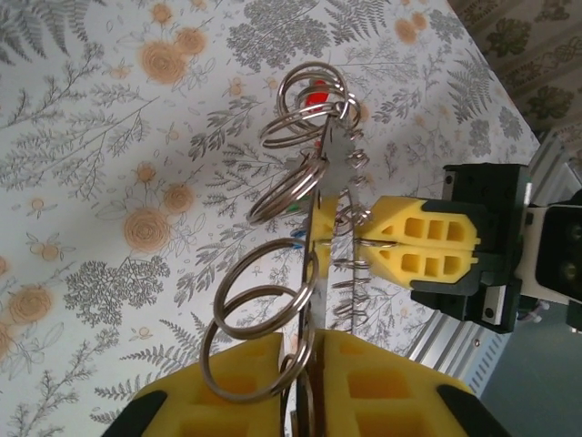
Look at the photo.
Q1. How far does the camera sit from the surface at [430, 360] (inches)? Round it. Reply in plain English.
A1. Roughly 18 inches.

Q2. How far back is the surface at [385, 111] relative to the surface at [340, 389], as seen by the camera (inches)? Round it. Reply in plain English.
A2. Roughly 17 inches.

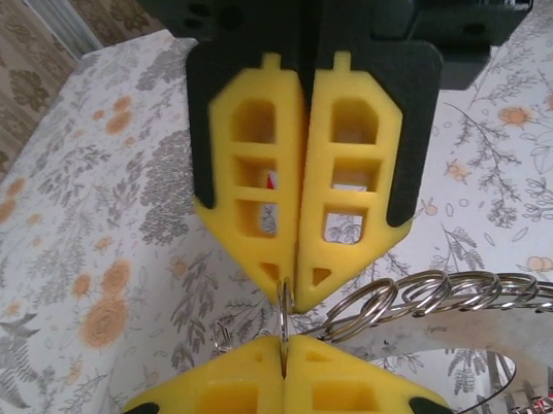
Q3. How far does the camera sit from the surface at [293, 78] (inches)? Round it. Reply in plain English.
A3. Roughly 3 inches.

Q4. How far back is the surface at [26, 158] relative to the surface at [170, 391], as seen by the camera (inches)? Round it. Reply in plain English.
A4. Roughly 19 inches.

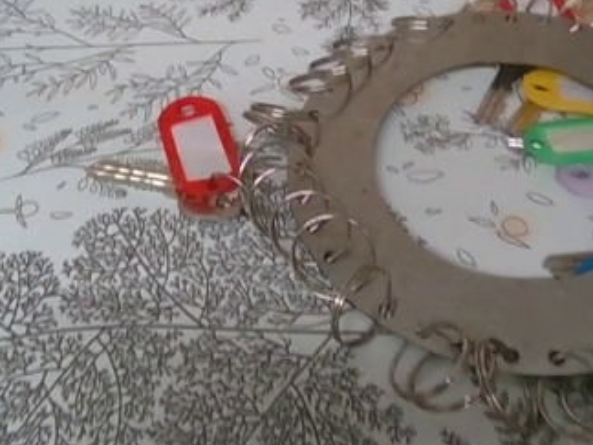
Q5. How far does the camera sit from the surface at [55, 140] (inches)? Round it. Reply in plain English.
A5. Roughly 9 inches.

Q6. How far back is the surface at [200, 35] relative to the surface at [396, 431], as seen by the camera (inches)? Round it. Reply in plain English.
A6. Roughly 4 inches.

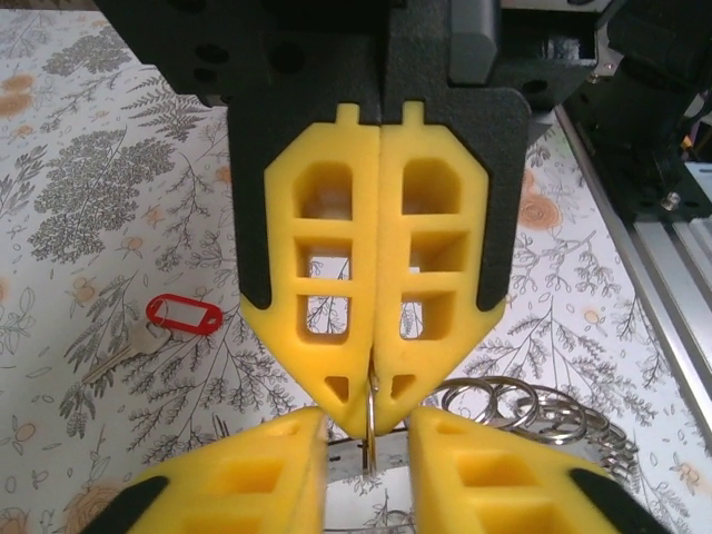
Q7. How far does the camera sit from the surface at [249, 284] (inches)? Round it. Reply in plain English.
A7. Roughly 3 inches.

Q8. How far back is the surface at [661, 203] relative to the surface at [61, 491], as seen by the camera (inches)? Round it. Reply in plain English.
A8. Roughly 5 inches.

